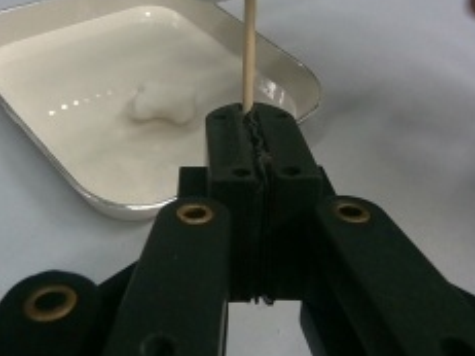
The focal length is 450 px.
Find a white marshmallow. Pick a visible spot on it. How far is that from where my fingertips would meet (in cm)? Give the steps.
Where the fingertips would meet: at (241, 157), depth ≈ 11.4 cm
White marshmallow: at (165, 101), depth ≈ 22.8 cm
Forward = object depth - fingertip depth = 22.8 - 11.4 = 11.4 cm
Right of the fingertips ≈ -2.9 cm
Down from the fingertips ≈ -2.1 cm
Total distance = √(forward² + right² + down²) = √(11.4² + (-2.9)² + (-2.1)²) = 11.9 cm
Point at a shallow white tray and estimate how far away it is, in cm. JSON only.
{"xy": [62, 52], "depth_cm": 25.3}
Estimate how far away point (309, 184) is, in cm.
7.5
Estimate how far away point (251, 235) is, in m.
0.077
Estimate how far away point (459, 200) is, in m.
0.232
